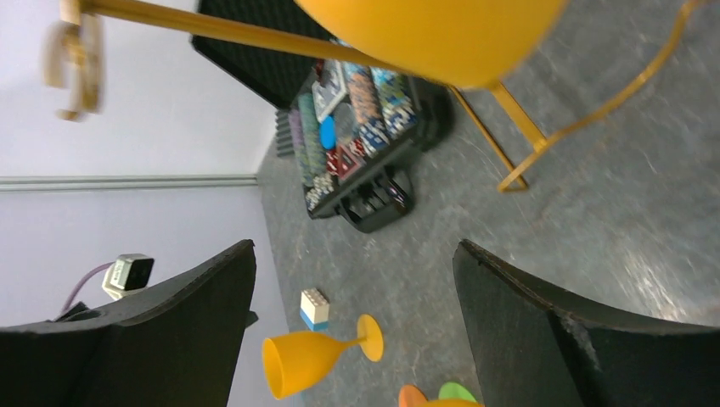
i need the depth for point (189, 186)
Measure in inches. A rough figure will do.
It's 41 in away.
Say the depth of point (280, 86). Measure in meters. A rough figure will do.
Depth: 0.67 m.
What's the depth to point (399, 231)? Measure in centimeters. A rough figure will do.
It's roughly 52 cm from the lens.
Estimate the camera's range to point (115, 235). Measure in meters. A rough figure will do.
It's about 0.92 m away.
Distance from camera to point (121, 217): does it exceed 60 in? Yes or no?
No
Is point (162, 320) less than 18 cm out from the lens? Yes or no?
Yes
